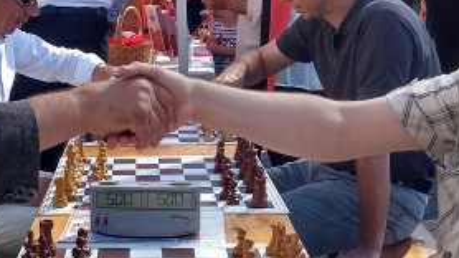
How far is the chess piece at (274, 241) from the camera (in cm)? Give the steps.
Edges: (279, 222), (271, 257)
Actual span ~ 9.6 cm
Span in pixels = sqrt((279 - 271)**2 + (257 - 222)**2) = 36 px
Focal length ~ 800 px
Depth = focal length * actual span / span in pixels = 800 * 9.6 / 36 = 213.3 cm
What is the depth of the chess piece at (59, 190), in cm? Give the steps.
Edges: (62, 176), (59, 208)
Actual span ~ 10.6 cm
Span in pixels = sqrt((62 - 59)**2 + (208 - 176)**2) = 32 px
Depth = focal length * actual span / span in pixels = 800 * 10.6 / 32 = 265.0 cm
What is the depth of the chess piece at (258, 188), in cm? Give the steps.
Edges: (259, 171), (259, 209)
Actual span ~ 12.3 cm
Span in pixels = 209 - 171 = 38 px
Depth = focal length * actual span / span in pixels = 800 * 12.3 / 38 = 258.9 cm
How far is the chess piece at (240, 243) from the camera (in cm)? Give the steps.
Edges: (243, 228), (238, 257)
Actual span ~ 8.1 cm
Span in pixels = sqrt((243 - 238)**2 + (257 - 228)**2) = 29 px
Depth = focal length * actual span / span in pixels = 800 * 8.1 / 29 = 223.4 cm
